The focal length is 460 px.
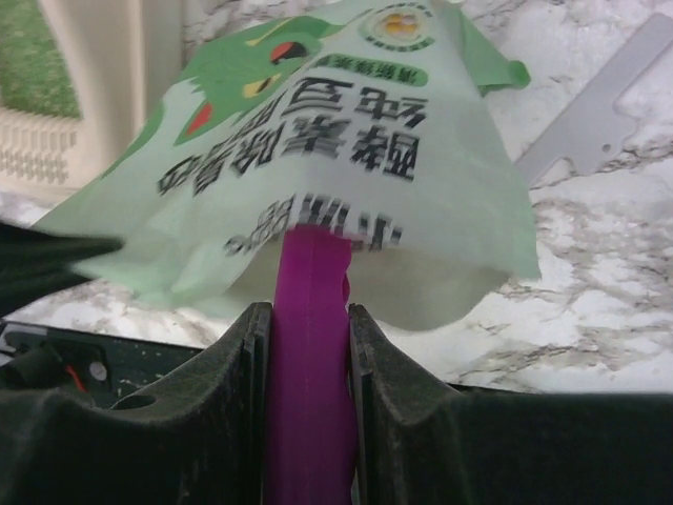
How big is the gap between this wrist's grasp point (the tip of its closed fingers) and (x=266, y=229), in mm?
32

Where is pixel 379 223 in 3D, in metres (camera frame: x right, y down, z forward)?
(0.014, -0.009, 0.149)

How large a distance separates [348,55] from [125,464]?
197mm

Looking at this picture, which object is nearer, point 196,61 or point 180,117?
point 180,117

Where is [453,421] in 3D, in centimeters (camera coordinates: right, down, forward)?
(0.9, 1.2, 3.4)

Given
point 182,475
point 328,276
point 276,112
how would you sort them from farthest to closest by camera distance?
point 276,112
point 328,276
point 182,475

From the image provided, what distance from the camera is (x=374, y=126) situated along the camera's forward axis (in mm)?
175

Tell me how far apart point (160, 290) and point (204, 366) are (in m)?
0.098

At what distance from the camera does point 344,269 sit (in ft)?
0.447

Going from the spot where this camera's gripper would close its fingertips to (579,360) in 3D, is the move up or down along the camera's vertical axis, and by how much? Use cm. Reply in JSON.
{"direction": "down", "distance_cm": 6.8}

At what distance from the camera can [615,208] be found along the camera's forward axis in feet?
1.078

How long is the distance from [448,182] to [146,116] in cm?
27.9

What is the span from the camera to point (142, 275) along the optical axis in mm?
187

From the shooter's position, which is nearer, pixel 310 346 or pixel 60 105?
pixel 310 346

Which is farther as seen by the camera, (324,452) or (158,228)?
(158,228)

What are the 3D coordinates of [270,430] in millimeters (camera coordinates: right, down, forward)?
(-15, 41, 104)

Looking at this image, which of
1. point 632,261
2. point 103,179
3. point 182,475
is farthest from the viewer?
point 632,261

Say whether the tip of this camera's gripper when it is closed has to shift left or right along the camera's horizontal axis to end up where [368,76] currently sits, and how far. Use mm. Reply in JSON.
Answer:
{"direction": "right", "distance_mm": 22}

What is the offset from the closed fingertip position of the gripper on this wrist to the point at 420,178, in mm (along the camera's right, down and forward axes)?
(38, -46, 14)

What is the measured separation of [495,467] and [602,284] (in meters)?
0.371

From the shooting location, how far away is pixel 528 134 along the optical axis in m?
0.332

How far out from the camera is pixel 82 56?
0.309m

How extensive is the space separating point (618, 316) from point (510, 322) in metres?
0.079

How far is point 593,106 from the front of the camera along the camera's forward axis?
305mm

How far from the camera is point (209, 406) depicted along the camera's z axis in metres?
0.067

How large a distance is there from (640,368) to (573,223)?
13.0cm

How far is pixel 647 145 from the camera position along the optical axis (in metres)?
0.309
